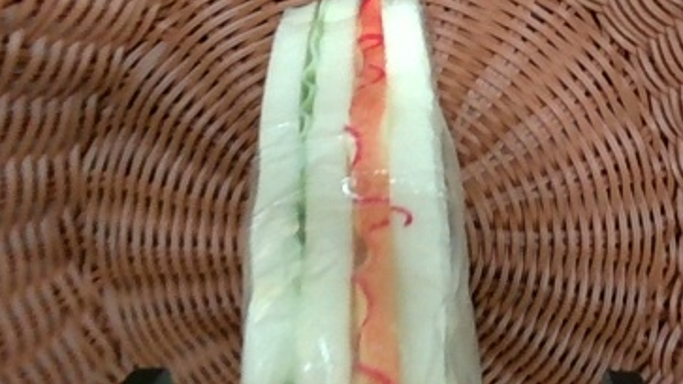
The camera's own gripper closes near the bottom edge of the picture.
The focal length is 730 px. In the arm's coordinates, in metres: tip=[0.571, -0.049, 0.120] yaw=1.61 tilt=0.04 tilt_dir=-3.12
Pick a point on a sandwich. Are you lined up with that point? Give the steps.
Sandwich: pixel (350, 272)
Going straight down, the gripper lands at: (393, 382)
Offset right in the picture ≈ -0.010 m
Offset up in the picture ≈ 0.023 m
Picture right, in the arm's axes = (cos(yaw), sin(yaw)) = (cos(1.61), sin(1.61)) = (-0.039, 0.999)
Picture up, in the arm's axes = (-sin(yaw), cos(yaw)) = (-0.999, -0.039)
Move = offset right · picture right + offset up · picture up = -0.010 · (-0.039, 0.999) + 0.023 · (-0.999, -0.039) = (-0.023, -0.011) m
Target = tip + move = (0.571, -0.049) + (-0.023, -0.011) = (0.548, -0.060) m
Length of the move = √((-0.023)² + (-0.011)²) = 0.025 m
Lined up (within 0.02 m)? 0.025 ≥ 0.02, so no
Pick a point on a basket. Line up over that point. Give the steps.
Basket: pixel (650, 159)
Going straight down, the gripper lands at: (393, 382)
Offset right in the picture ≈ 0.086 m
Offset up in the picture ≈ 0.035 m
Picture right, in the arm's axes = (cos(yaw), sin(yaw)) = (cos(1.61), sin(1.61)) = (-0.039, 0.999)
Picture up, in the arm's axes = (-sin(yaw), cos(yaw)) = (-0.999, -0.039)
Move = offset right · picture right + offset up · picture up = 0.086 · (-0.039, 0.999) + 0.035 · (-0.999, -0.039) = (-0.038, 0.085) m
Target = tip + move = (0.571, -0.049) + (-0.038, 0.085) = (0.533, 0.036) m
Length of the move = √((-0.038)² + 0.085²) = 0.093 m
Lined up to begin with (within 0.02 m)? 0.093 ≥ 0.02, so no
